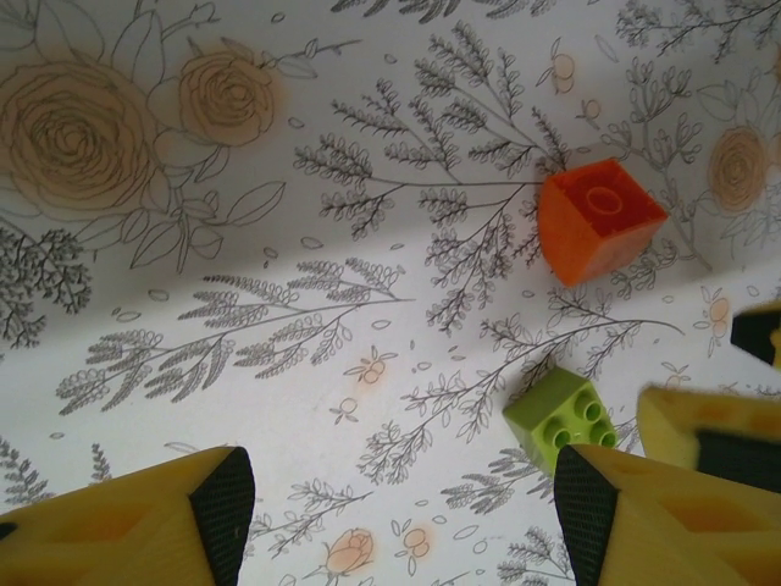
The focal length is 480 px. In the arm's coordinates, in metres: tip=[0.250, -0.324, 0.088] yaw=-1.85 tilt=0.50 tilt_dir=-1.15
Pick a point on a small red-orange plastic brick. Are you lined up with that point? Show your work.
Small red-orange plastic brick: at (598, 219)
Spot straight below the gripper: (319, 369)
Offset right in the image ≈ 0.091 m
Offset up in the image ≈ 0.049 m
Image right, in the arm's axes = (cos(yaw), sin(yaw)) = (cos(-1.85), sin(-1.85)) = (-0.276, -0.961)
Image up, in the arm's axes = (-sin(yaw), cos(yaw)) = (0.961, -0.276)
Move = offset right × image right + offset up × image up = 0.091 × (-0.276, -0.961) + 0.049 × (0.961, -0.276) = (0.022, -0.101) m
Target = tip + move = (0.250, -0.324) + (0.022, -0.101) = (0.272, -0.425) m
Length of the move = √(0.022² + (-0.101)²) = 0.103 m
Lined up (within 0.02 m)? 0.103 ≥ 0.02, so no
